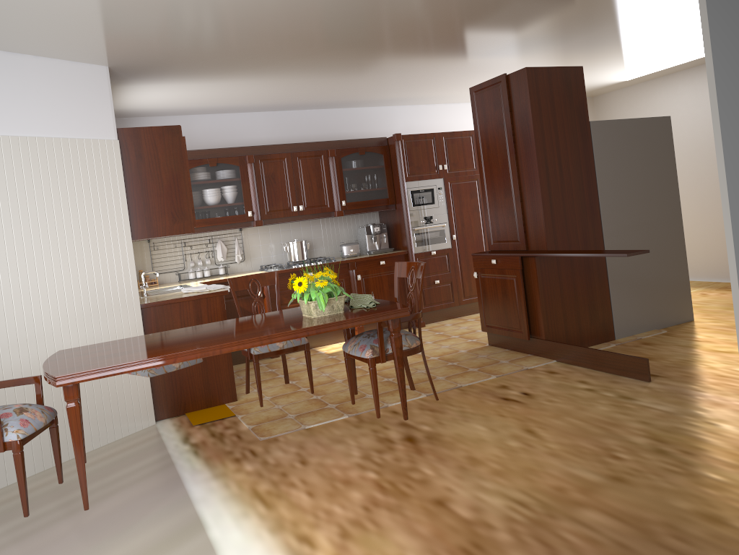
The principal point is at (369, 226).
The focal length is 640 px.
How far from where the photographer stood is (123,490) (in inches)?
128

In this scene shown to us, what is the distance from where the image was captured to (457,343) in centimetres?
566

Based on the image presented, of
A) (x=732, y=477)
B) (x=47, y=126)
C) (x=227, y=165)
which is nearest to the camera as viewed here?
(x=732, y=477)

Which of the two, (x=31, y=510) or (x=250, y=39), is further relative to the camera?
(x=250, y=39)

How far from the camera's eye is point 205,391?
456 centimetres

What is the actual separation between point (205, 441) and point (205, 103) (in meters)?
3.24

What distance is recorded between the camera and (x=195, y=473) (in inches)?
132

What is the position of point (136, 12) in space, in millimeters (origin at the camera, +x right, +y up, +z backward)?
(-1239, 1133, -3386)

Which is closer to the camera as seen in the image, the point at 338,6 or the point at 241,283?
the point at 338,6

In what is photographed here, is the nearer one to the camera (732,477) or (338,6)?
(732,477)

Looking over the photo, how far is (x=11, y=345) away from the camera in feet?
11.8

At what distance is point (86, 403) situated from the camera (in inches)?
156

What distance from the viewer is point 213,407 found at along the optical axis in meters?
4.57

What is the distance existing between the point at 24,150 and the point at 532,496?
334cm

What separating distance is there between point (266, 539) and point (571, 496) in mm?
1239

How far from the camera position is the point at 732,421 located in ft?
10.4

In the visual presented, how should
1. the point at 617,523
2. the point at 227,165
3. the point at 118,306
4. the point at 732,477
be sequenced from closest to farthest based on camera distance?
the point at 617,523 → the point at 732,477 → the point at 118,306 → the point at 227,165

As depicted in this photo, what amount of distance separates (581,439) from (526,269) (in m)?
1.87

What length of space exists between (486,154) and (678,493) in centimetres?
329

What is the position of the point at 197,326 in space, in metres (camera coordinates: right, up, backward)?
(-0.91, -0.53, -3.37)

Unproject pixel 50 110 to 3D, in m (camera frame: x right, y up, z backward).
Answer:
(-1.97, 0.71, -3.95)

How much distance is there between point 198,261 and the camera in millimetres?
6332

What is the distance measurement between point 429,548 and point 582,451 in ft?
3.48
